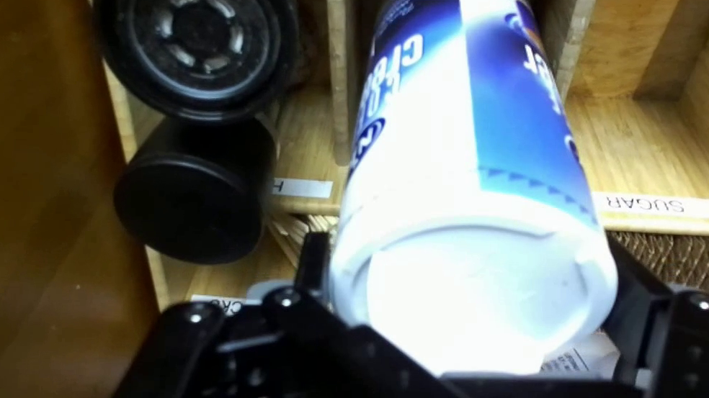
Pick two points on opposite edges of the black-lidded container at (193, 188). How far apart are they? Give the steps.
Real size ≈ 5.4 cm
Edge pixels: (124, 172), (268, 198)
Size in pixels = √((268 − 124)² + (198 − 172)²) = 146 px
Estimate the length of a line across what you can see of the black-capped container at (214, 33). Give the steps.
Real size ≈ 6.0 cm
Edge pixels: (97, 33), (297, 33)
Size in pixels = 297 − 97 = 200 px
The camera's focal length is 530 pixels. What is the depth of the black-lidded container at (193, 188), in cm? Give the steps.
Distance = focal length × real size ÷ size in pixels = 530 × 5.4 ÷ 146 = 19.6 cm
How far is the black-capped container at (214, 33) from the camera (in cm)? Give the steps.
Distance = focal length × real size ÷ size in pixels = 530 × 6.0 ÷ 200 = 15.9 cm
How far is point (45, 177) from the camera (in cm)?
20.7
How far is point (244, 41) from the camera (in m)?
0.17
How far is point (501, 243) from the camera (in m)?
0.13
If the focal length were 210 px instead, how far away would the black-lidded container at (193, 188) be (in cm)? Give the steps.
Distance = focal length × real size ÷ size in pixels = 210 × 5.4 ÷ 146 = 7.8 cm
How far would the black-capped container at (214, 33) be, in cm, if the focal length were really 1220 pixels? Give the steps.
Distance = focal length × real size ÷ size in pixels = 1220 × 6.0 ÷ 200 = 36.6 cm
